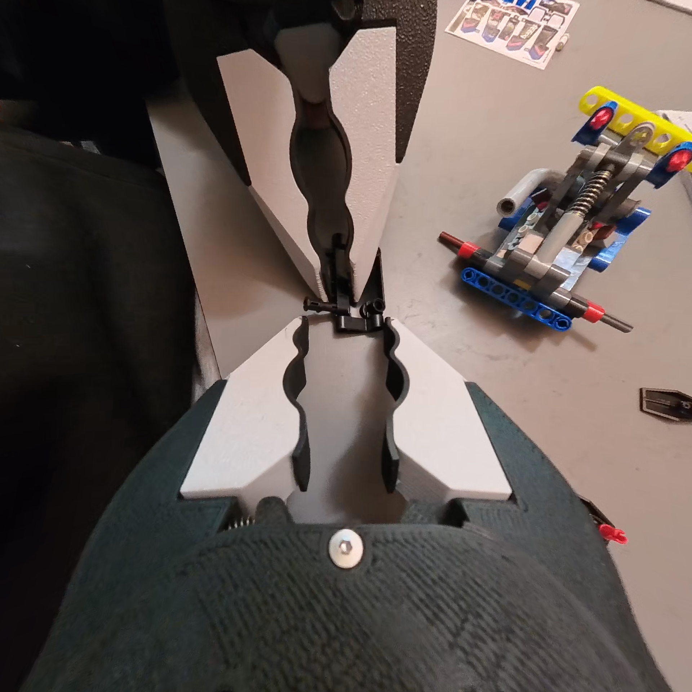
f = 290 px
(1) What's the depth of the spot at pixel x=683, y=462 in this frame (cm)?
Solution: 13.9 centimeters
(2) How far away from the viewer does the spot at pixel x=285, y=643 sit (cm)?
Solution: 4.0 centimeters
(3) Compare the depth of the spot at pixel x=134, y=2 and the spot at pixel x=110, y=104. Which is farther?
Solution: the spot at pixel x=110, y=104
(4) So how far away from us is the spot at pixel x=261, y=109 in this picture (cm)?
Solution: 11.1 centimeters
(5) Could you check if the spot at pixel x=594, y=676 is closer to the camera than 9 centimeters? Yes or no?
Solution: yes
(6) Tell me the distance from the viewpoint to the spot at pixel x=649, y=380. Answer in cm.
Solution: 14.9 centimeters
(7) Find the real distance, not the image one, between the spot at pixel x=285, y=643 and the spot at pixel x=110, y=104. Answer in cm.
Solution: 31.1 centimeters
